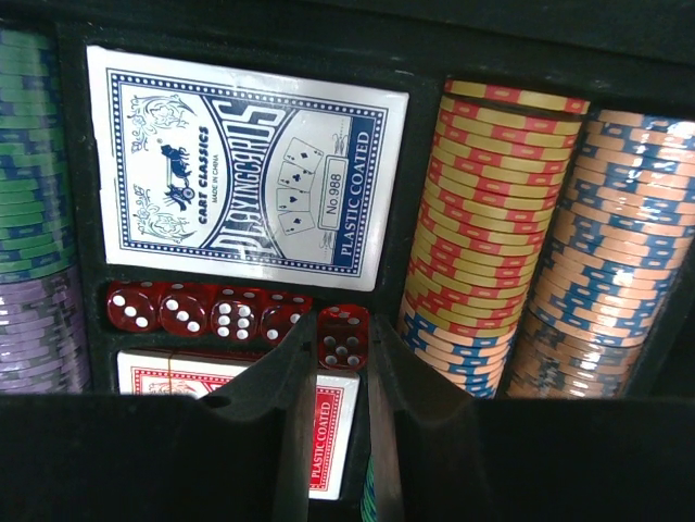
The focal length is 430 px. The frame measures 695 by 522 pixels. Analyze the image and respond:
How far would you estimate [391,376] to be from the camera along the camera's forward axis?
8.8 cm

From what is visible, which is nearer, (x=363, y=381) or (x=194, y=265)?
(x=194, y=265)

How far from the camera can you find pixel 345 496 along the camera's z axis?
0.603 feet

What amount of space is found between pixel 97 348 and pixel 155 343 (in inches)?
0.79

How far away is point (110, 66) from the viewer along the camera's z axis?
0.384 feet

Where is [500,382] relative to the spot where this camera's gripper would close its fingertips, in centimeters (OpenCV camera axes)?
(5.9, 2.5, 1.3)

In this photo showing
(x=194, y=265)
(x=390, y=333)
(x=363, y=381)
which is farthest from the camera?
(x=363, y=381)

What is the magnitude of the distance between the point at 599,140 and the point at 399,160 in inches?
2.30

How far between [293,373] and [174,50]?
94 millimetres

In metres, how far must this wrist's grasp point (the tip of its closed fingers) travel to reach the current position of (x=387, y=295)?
0.018

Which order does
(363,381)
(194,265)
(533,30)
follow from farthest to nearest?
(363,381) → (194,265) → (533,30)

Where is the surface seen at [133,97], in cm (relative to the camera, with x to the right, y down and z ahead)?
(-6.1, -4.8, 12.0)

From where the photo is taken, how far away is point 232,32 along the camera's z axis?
0.341 ft

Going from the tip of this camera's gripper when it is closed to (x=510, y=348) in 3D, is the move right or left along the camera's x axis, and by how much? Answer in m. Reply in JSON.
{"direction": "right", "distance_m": 0.061}

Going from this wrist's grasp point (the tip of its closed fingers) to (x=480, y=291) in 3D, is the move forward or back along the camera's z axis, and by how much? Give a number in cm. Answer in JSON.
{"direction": "back", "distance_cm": 2.3}

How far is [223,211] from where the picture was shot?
5.29 inches

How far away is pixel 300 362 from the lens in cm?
9.6

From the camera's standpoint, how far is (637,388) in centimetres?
15.4

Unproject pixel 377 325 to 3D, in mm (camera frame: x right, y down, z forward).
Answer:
(9, 18, 127)

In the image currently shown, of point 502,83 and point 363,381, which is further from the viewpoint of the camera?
point 363,381

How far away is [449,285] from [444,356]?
0.079 feet

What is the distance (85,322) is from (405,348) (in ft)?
0.379

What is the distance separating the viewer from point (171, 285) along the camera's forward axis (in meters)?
0.150

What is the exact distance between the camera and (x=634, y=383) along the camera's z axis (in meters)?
0.153

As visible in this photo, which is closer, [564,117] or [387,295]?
[564,117]

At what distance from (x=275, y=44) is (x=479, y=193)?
6.7cm

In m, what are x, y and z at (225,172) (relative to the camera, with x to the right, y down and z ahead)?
(-0.037, -0.028, 0.129)
